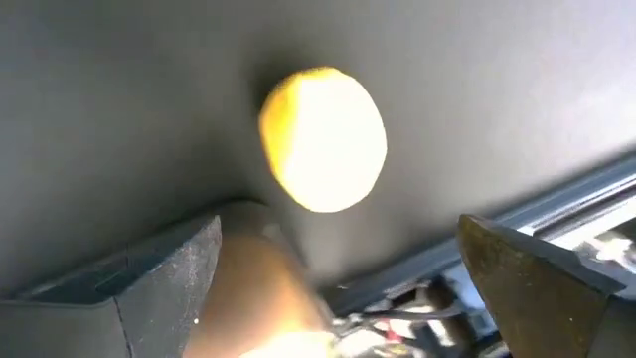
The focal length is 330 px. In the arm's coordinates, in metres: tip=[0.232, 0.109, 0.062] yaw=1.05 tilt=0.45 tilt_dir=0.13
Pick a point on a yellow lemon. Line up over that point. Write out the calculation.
Yellow lemon: at (323, 139)
Spot straight below the gripper: (316, 165)
Error right in the image ~ 0.003 m
Error up in the image ~ 0.010 m
Image right, in the arm's axes = (cos(yaw), sin(yaw)) = (cos(1.05), sin(1.05)) = (0.498, 0.867)
Image up, in the arm's axes = (-sin(yaw), cos(yaw)) = (-0.867, 0.498)
Move = error right * image right + error up * image up = 0.003 * (0.498, 0.867) + 0.010 * (-0.867, 0.498) = (-0.007, 0.008) m
Goal = tip + move = (0.232, 0.109) + (-0.007, 0.008) = (0.225, 0.117) m
Distance to move = sqrt((-0.007)**2 + 0.008**2) = 0.011 m
Lined up before moving (within 0.02 m)? 0.011 < 0.02, so yes
